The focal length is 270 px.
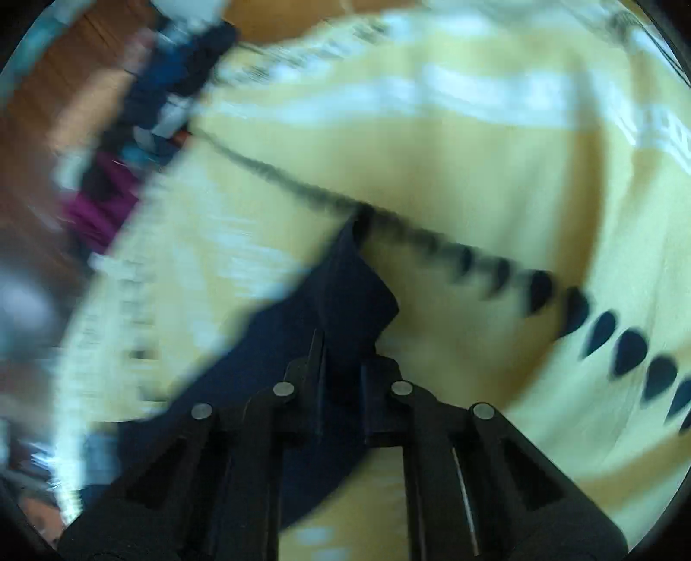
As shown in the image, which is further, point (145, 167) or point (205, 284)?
point (145, 167)

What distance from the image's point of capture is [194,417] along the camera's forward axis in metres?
0.062

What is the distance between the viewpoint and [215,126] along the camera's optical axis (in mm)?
418

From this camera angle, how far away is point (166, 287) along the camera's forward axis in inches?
11.09

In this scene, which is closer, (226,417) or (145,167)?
(226,417)

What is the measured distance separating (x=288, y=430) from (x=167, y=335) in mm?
251

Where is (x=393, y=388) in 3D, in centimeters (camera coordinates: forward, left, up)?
(7.8, -1.7, -3.4)

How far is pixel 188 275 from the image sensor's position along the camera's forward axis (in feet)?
0.857

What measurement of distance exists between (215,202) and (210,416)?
286 millimetres

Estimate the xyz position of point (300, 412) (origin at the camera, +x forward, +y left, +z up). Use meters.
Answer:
(0.071, 0.012, -0.039)

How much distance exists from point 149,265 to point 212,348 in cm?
26.7

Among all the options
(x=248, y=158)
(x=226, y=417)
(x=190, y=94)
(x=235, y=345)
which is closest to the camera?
(x=226, y=417)

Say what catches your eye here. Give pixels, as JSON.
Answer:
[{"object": "bedspread", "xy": [474, 171]}]

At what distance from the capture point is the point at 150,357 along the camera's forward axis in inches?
9.63

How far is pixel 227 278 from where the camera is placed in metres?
0.220

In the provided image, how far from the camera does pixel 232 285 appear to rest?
0.702 feet

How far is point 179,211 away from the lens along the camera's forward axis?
1.174 feet
